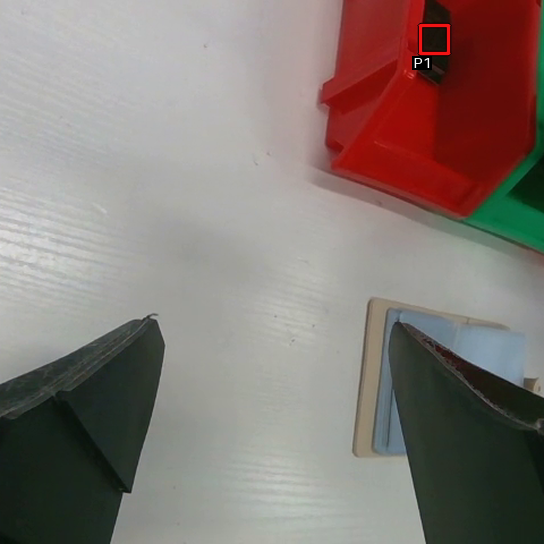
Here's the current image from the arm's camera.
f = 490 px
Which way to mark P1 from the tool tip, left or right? Right, that's it.
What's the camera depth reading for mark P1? 36.6 cm from the camera.
